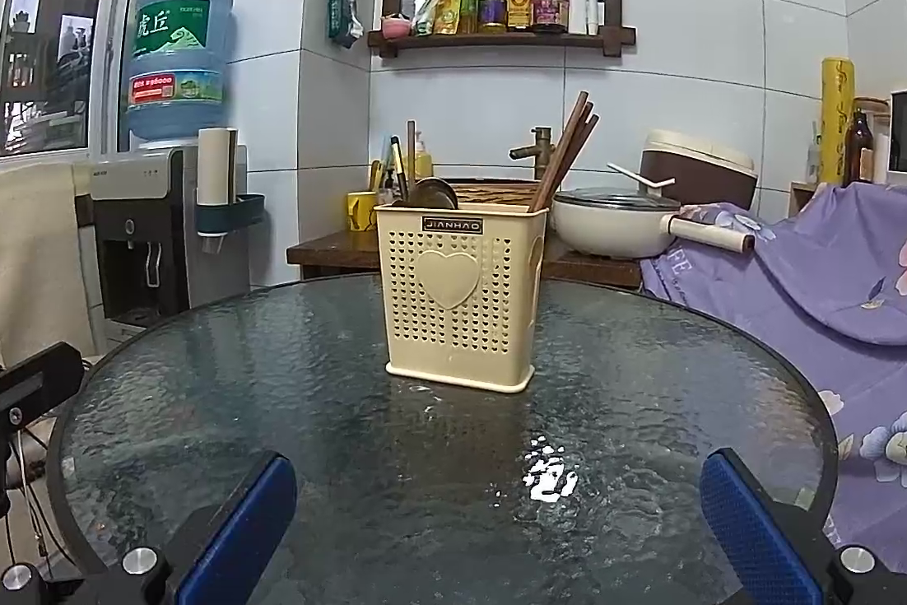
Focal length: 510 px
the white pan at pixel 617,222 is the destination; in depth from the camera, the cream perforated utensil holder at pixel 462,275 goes farther
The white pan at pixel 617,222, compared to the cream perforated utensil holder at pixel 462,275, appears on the right side in the image.
